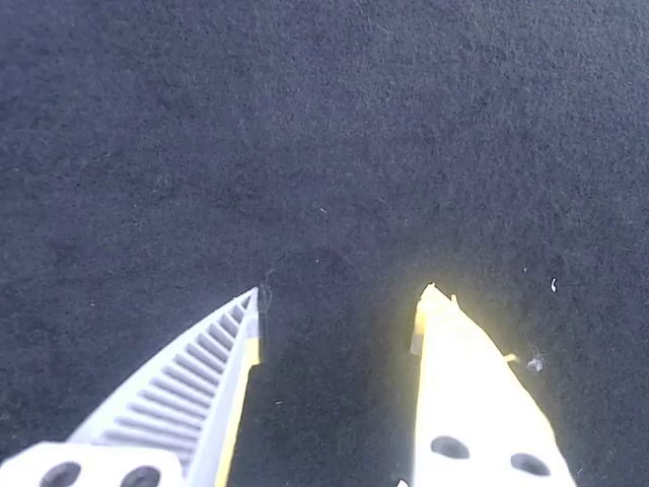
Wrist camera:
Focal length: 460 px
The surface at <177, 298> is how far from the surface at <231, 398>?
a: 0.6 in b: 2.7 in c: 1.3 in d: 5.8 in
b: 2.7 in
The surface at <287, 418> is how far from the surface at <615, 74>?
a: 12.4 in b: 5.7 in c: 8.4 in d: 3.9 in
c: 8.4 in
The surface at <536, 169> is how far from the surface at <268, 391>?
a: 5.8 in b: 4.2 in c: 3.0 in d: 2.1 in
a: 5.8 in
which is deeper the surface at <536, 169> or the surface at <231, 398>
a: the surface at <536, 169> b: the surface at <231, 398>
a: the surface at <536, 169>
Compute the depth of the surface at <287, 418> in camera coordinates.
a: 3.8 in b: 20.9 in c: 11.9 in d: 6.7 in
d: 6.7 in
Camera-to-surface at <177, 298> range?
a: 6.1 in b: 3.1 in
a: 6.1 in
